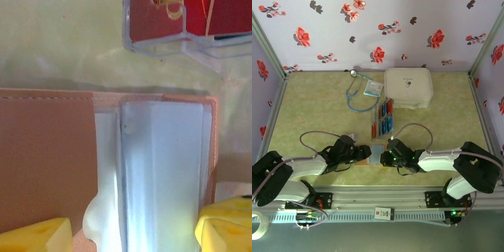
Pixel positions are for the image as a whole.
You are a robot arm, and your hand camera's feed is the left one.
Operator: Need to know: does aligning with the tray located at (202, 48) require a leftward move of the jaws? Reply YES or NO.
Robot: NO
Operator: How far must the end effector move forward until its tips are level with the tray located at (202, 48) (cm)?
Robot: 5.6 cm forward.
